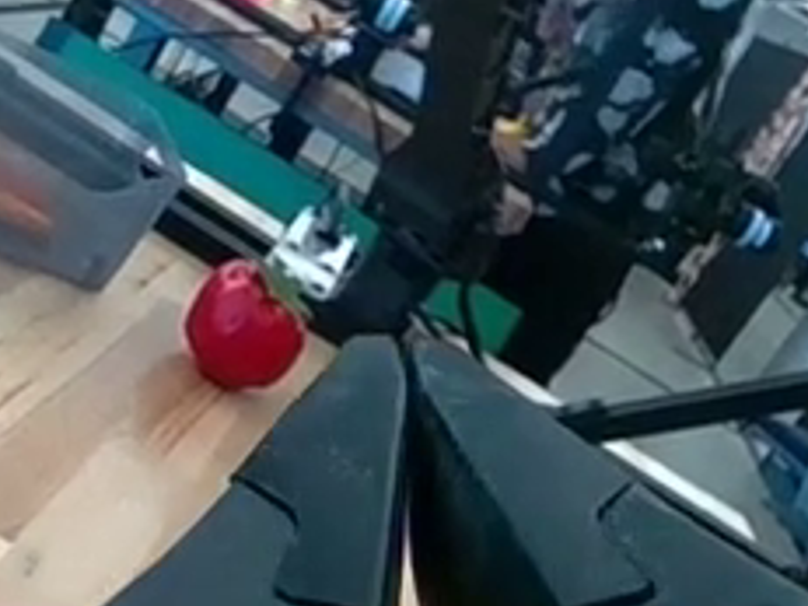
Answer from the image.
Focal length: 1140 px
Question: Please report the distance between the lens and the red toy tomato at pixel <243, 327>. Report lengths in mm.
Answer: 611 millimeters

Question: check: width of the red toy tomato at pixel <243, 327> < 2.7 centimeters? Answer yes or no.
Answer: no

